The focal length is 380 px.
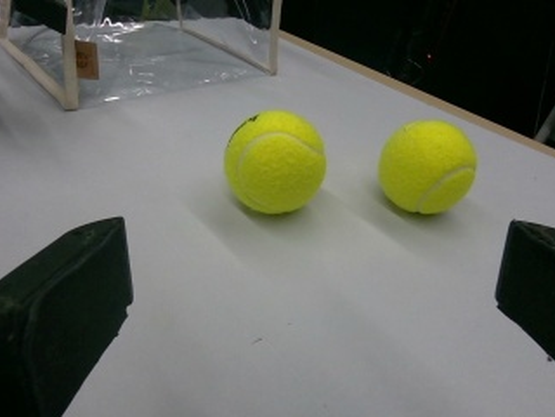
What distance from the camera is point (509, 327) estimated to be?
0.692ft

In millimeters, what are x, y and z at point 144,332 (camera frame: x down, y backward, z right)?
(59, -179, -63)

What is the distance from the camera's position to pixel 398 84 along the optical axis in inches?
22.74

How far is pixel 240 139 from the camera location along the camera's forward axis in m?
0.226

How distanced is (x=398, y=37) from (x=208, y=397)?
1.820 meters

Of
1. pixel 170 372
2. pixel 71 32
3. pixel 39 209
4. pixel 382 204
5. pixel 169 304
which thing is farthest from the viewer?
pixel 71 32

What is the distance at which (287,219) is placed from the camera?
0.847 ft

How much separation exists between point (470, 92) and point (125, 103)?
1651 mm

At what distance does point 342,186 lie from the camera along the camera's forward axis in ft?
0.981

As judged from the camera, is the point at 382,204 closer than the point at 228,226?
No

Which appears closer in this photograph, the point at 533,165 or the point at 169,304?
the point at 169,304

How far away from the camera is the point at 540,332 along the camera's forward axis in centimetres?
7.9

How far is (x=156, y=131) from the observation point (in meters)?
0.327

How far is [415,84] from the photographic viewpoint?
6.424 ft

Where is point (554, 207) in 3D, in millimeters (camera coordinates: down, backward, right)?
(-1, -319, 237)

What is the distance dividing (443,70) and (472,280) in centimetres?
188.3

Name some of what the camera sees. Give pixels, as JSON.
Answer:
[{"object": "clear plastic bag", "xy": [129, 47]}]

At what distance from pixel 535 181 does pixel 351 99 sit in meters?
0.210
